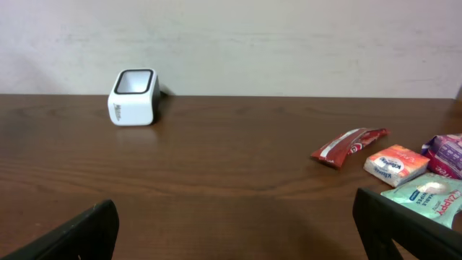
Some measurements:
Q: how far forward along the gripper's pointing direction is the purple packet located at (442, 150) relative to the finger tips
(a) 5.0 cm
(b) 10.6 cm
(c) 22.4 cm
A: (c) 22.4 cm
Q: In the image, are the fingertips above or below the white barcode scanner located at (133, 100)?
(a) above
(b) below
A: (b) below
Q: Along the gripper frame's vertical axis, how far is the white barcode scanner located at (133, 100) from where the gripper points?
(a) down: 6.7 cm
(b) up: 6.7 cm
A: (a) down: 6.7 cm
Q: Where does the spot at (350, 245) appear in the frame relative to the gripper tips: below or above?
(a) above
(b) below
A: (b) below
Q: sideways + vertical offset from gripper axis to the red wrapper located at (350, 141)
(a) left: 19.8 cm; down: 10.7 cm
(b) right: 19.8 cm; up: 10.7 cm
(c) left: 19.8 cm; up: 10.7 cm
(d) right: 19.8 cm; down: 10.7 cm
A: (d) right: 19.8 cm; down: 10.7 cm
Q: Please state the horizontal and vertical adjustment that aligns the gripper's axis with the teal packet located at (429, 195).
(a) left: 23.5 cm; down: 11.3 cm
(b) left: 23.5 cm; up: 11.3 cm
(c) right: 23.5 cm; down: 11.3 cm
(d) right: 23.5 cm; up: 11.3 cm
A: (c) right: 23.5 cm; down: 11.3 cm
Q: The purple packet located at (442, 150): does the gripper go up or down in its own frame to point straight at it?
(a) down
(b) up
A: (a) down
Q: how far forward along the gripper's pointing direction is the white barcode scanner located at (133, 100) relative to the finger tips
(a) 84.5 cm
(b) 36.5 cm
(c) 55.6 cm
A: (b) 36.5 cm
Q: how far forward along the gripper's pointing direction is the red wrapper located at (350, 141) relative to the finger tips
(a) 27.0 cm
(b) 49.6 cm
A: (a) 27.0 cm
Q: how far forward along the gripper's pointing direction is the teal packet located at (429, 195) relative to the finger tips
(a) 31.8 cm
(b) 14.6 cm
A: (b) 14.6 cm
